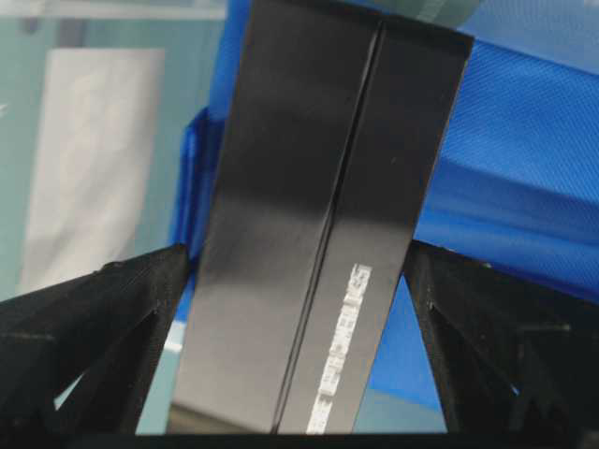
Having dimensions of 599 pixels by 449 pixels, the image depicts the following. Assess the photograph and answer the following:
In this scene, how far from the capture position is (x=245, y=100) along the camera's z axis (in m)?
0.147

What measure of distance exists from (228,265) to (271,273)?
0.012 metres

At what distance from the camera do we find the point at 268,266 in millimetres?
158

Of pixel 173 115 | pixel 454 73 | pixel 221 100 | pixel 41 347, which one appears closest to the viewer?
pixel 41 347

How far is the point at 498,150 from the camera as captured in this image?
0.224m

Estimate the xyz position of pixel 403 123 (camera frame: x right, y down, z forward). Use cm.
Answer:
(2.5, -2.6, 14.2)

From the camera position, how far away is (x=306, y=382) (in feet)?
0.544

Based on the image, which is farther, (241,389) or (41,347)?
(241,389)

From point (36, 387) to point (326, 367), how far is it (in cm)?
8.8

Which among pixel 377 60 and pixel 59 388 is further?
pixel 377 60

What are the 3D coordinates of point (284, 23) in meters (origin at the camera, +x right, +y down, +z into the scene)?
(-0.003, -0.048, 0.140)

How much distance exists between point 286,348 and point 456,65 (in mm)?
83

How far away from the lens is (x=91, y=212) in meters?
0.173

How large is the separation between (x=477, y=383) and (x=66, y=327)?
3.09 inches

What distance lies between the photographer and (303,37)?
0.461ft

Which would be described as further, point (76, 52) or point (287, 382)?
point (287, 382)

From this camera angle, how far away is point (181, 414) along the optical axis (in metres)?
0.175

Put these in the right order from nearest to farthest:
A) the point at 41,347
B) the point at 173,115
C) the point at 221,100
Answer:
the point at 41,347 → the point at 173,115 → the point at 221,100

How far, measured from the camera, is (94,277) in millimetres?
123

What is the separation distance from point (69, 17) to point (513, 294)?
11.1cm

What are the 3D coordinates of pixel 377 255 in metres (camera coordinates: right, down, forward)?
(0.020, 0.006, 0.153)

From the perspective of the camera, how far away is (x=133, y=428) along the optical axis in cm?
13.2
